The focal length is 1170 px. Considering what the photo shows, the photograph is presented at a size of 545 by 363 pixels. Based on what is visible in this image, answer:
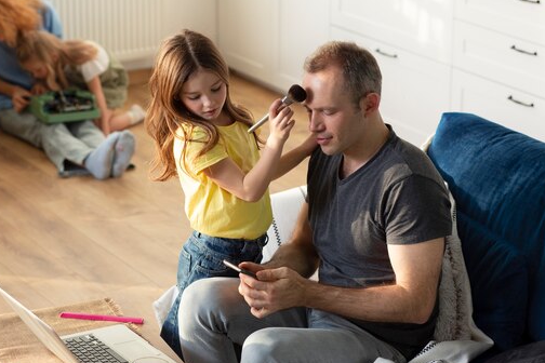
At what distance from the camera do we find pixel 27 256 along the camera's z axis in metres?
4.30

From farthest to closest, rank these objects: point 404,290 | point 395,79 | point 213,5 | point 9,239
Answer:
point 213,5
point 395,79
point 9,239
point 404,290

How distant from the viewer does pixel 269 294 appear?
8.55 ft

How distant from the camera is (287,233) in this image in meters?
3.21

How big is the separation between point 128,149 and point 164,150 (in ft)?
6.79

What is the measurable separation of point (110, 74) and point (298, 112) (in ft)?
3.20

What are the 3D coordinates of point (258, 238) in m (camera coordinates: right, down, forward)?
(-0.03, 0.15, 3.01)

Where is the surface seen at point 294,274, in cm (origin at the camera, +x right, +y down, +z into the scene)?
(5, 21, 264)

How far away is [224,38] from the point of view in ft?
21.5

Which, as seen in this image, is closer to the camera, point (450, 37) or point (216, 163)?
point (216, 163)

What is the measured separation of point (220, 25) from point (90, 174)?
1751 millimetres

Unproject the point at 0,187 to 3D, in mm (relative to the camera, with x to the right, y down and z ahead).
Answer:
(-1152, 25, 4941)

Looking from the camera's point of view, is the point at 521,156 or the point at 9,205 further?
the point at 9,205

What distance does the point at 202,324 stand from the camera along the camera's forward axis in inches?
111

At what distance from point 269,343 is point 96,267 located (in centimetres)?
173

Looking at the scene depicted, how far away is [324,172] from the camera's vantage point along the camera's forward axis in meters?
2.89

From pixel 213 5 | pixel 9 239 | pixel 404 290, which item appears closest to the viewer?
pixel 404 290

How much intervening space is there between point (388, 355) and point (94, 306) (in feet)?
2.40

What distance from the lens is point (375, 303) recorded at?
2.62 m

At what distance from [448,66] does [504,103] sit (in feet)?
1.19

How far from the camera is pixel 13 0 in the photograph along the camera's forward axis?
211 inches

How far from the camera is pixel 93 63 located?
217 inches

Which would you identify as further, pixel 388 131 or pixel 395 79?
pixel 395 79
